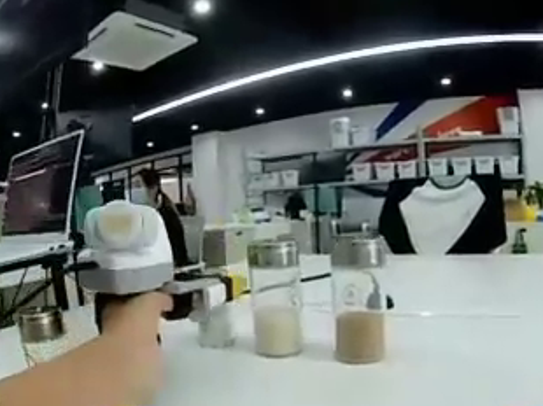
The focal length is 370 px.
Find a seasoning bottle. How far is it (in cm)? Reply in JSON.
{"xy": [275, 263], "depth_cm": 37.0}
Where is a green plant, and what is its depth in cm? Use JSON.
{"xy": [540, 196], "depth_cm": 272.3}
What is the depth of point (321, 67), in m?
4.539
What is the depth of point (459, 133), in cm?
465.8
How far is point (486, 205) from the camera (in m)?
1.064
